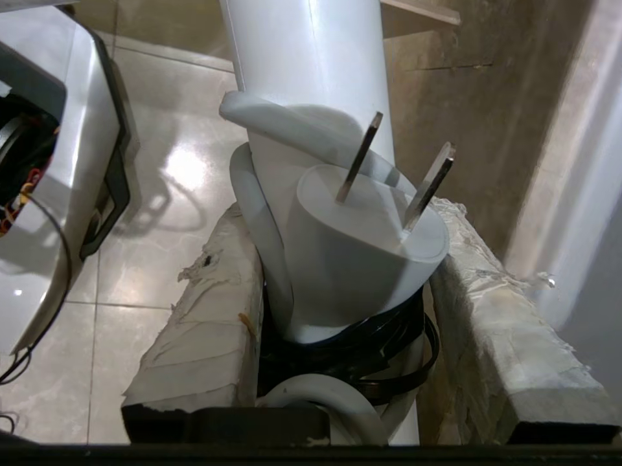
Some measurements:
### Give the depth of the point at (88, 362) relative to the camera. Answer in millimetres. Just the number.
1021

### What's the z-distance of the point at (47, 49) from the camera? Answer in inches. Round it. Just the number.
24

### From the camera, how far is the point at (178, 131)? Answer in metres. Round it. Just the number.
0.93

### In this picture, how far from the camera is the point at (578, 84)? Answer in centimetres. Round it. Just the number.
45

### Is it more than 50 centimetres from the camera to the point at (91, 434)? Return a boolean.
True

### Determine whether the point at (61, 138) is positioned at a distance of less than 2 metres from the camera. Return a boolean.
True

